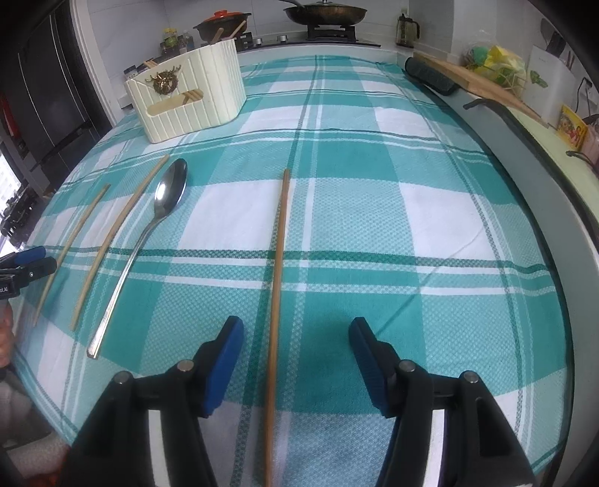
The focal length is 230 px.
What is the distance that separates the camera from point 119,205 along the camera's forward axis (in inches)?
8.14

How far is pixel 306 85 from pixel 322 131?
20.5 centimetres

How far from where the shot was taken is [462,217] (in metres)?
0.15

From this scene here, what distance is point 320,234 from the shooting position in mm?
156

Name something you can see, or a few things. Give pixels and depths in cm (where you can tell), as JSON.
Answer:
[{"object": "spoon", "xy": [169, 192], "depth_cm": 18.2}, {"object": "pan", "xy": [325, 14]}, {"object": "cutting board", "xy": [483, 82]}, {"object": "dark roll", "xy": [430, 75]}, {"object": "pot", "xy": [223, 23]}]

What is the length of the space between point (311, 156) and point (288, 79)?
1.064ft

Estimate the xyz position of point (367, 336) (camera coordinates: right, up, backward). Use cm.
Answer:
(3.2, -3.4, -9.6)

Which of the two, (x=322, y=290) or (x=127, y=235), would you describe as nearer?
(x=322, y=290)

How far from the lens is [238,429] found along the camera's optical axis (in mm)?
95

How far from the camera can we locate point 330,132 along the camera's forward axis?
22.9cm

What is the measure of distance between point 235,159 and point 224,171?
0.81 inches

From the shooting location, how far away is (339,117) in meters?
0.25

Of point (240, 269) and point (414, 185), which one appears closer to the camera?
point (240, 269)

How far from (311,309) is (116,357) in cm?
14.5

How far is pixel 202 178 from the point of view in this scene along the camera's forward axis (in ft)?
0.68

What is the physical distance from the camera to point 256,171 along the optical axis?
7.96 inches

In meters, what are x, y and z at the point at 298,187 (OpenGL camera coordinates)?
(0.003, 0.059, -0.183)

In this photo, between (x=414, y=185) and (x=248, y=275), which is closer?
(x=248, y=275)
